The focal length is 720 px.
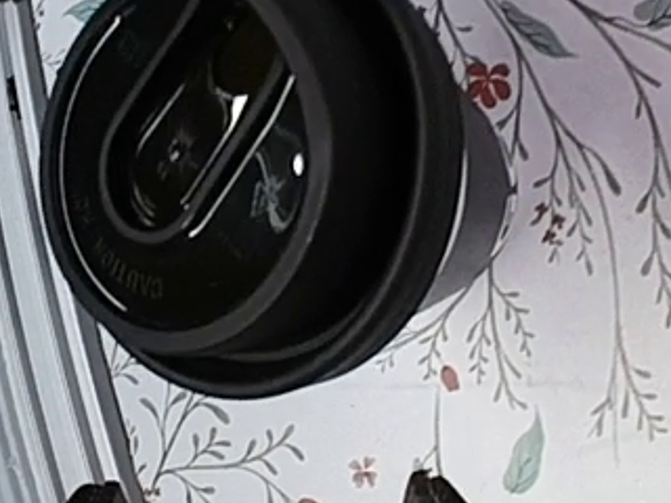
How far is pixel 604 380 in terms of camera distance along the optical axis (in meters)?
0.200

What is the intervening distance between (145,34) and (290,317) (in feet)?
0.185

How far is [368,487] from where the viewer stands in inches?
9.23

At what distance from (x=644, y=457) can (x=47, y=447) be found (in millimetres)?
251

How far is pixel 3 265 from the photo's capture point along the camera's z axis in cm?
32.0

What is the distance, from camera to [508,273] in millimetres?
214

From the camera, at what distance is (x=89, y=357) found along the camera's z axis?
0.293m

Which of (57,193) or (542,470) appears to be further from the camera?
(542,470)

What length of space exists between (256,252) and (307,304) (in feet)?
0.038

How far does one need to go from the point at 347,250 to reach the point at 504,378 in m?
0.123

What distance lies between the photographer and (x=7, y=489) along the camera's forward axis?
0.319m

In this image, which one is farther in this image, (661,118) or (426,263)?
(661,118)

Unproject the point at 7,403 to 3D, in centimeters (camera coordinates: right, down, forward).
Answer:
(-15.5, 7.7, 31.5)

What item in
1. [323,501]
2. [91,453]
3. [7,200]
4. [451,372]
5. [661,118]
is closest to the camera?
[661,118]

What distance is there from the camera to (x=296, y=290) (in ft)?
0.354

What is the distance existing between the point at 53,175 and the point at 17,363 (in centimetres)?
21.6

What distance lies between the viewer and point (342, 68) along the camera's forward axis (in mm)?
105

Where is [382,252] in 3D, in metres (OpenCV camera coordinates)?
(0.007, 0.000, 0.114)

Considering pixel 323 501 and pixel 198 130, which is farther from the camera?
pixel 323 501

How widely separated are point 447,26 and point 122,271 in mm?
143

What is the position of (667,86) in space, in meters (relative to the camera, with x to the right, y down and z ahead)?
(0.098, -0.045, 0.190)

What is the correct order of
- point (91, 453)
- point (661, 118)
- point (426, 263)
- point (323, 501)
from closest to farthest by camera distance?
point (426, 263) < point (661, 118) < point (323, 501) < point (91, 453)

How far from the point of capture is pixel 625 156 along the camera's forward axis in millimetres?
197
